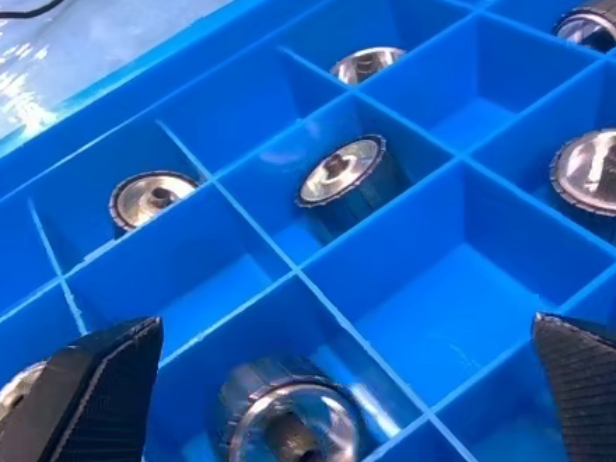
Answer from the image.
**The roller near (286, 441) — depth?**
12.5 centimetres

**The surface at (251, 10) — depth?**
20.4 centimetres

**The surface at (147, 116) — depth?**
19.9 centimetres

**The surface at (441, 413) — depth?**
11.1 centimetres

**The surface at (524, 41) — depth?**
18.8 centimetres

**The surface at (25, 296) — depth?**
20.0 centimetres

